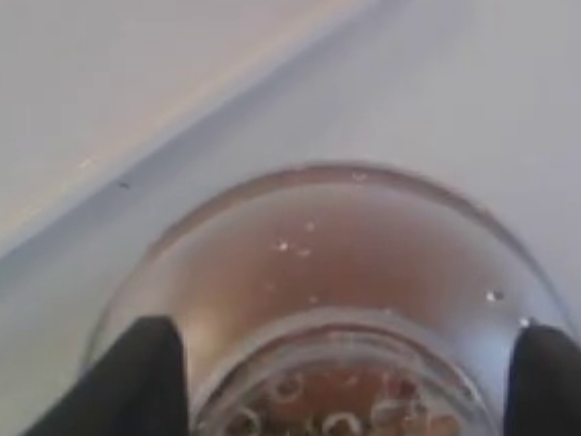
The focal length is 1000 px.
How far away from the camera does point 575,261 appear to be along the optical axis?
32.0 centimetres

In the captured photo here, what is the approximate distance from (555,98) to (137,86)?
13.7cm

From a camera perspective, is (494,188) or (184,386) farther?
(494,188)

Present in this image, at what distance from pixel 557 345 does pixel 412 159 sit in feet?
0.705

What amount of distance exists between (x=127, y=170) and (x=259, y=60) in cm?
5.6

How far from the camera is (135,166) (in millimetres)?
329

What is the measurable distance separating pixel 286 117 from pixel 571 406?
0.779ft

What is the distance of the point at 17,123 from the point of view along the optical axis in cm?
33.2

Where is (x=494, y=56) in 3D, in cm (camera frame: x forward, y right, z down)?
(32.7, 6.7, -5.4)

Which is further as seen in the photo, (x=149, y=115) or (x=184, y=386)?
(x=149, y=115)

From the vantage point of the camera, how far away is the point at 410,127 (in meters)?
0.326

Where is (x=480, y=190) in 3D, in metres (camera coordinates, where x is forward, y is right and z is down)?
(0.323, 0.062, -0.009)

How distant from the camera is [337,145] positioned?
12.85 inches

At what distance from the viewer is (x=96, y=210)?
329mm

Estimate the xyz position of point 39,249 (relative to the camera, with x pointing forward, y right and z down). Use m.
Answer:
(0.329, -0.080, 0.010)

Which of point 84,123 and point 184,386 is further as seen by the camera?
point 84,123

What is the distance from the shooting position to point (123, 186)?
1.081 ft

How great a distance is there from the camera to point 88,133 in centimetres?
33.1

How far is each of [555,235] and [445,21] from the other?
0.259 ft

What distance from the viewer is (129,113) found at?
1.084 ft

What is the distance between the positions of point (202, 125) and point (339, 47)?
5.2cm
